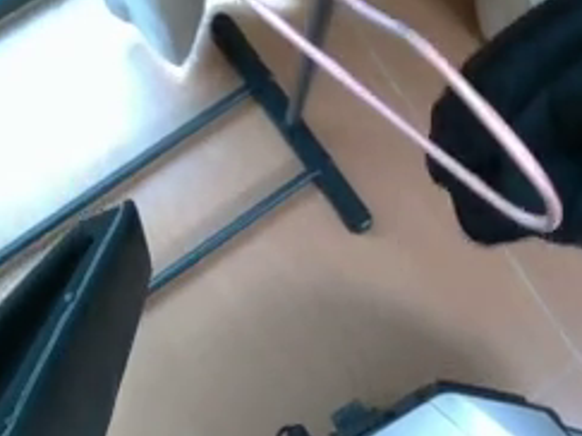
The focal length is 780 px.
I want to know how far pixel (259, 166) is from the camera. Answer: 1.26 m
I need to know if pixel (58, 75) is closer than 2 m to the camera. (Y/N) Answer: Y
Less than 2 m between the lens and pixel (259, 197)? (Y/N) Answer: Y
